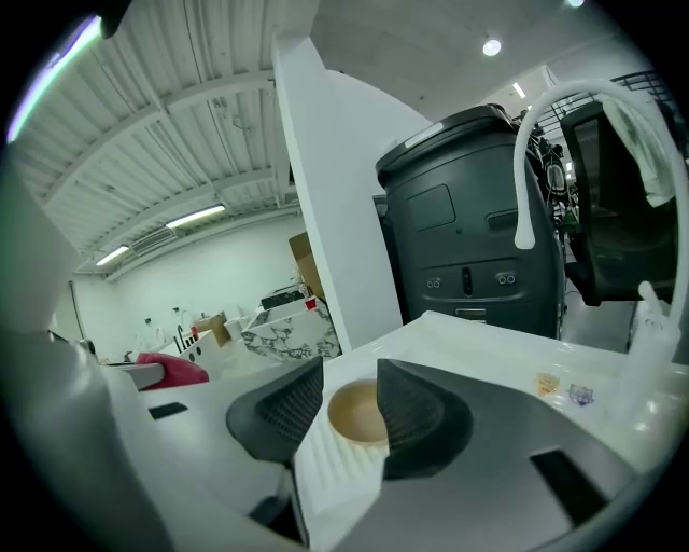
measured depth of the spot at (256, 163): 224 centimeters
measured depth of the spot at (380, 332): 62 centimeters
measured depth of the spot at (452, 349): 29 centimeters
